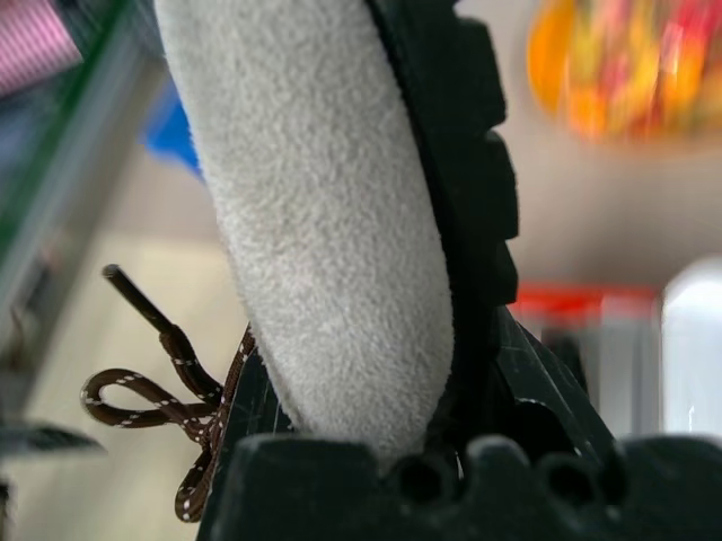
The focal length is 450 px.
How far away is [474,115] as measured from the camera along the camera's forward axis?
6.5 cm

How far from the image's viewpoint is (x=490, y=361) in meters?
0.071

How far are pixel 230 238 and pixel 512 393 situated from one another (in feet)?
0.154

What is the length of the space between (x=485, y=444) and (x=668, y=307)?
0.188m

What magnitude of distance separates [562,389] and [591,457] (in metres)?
0.010

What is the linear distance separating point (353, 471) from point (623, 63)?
0.324 m

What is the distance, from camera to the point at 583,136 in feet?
1.022

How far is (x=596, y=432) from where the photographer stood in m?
0.065

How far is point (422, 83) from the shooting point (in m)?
0.061

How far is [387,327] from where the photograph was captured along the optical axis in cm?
5.7

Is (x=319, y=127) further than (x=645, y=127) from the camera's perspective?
No

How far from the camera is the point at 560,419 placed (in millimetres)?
65

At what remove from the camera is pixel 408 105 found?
6.2cm

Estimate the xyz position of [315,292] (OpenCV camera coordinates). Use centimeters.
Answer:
(-0.5, 0.3, 5.7)

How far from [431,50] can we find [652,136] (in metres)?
0.296

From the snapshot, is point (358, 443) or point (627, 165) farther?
point (627, 165)

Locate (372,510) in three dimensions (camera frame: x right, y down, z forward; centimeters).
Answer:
(0.2, 2.7, 5.1)

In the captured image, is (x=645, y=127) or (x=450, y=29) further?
(x=645, y=127)

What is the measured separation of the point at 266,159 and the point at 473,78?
0.105 ft

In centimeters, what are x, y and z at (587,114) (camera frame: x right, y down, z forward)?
(15.5, -10.5, 30.1)

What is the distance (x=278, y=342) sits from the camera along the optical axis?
5.9cm
